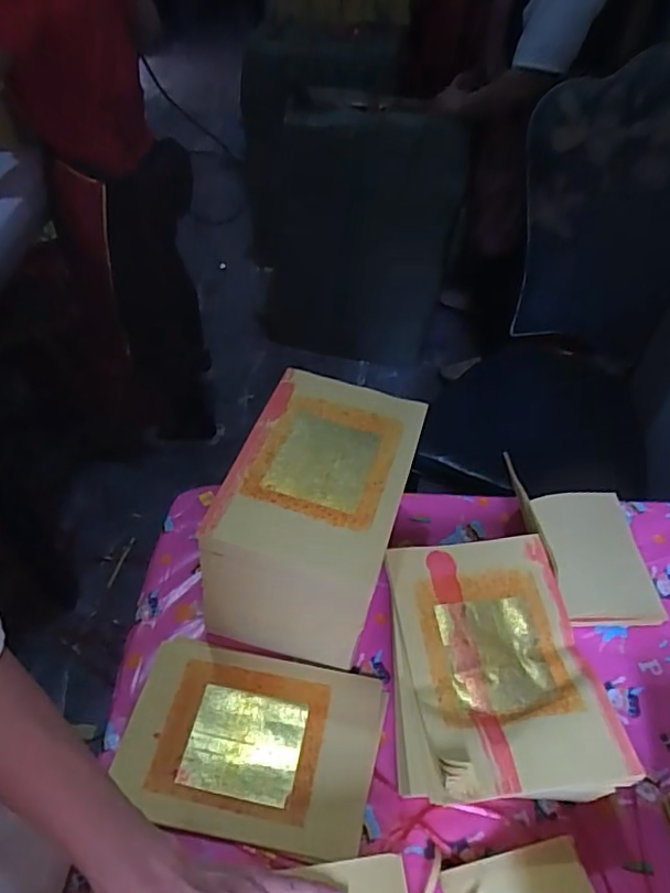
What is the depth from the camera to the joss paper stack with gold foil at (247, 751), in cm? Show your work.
Edges: (126, 727), (371, 778)
True span across the line of sight ≈ 23.7 cm
Span in pixels = √((371 − 126)² + (778 − 727)²) = 250 px
Focal length ≈ 620 px
Distance = focal length × true span ÷ span in pixels = 620 × 23.7 ÷ 250 = 58.8 cm
